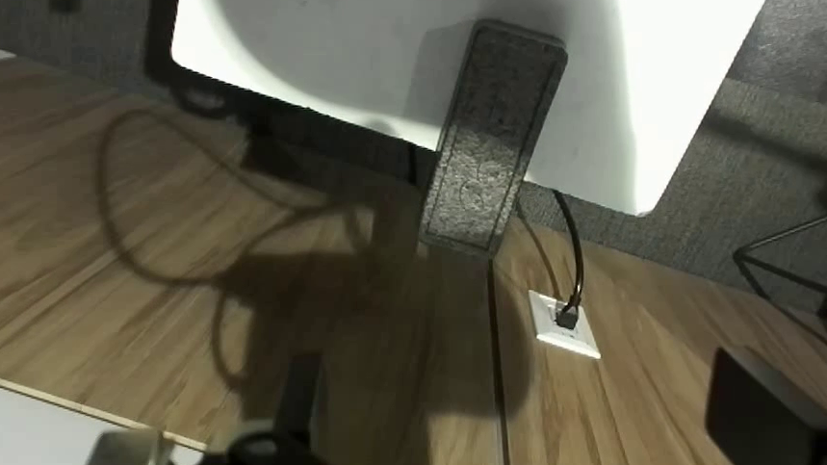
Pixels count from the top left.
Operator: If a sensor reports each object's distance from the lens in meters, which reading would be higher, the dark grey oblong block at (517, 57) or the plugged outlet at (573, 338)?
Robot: the plugged outlet
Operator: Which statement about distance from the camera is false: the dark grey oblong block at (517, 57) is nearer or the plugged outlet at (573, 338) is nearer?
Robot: the plugged outlet is nearer
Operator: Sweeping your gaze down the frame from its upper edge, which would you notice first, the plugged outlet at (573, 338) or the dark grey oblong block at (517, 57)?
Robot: the dark grey oblong block
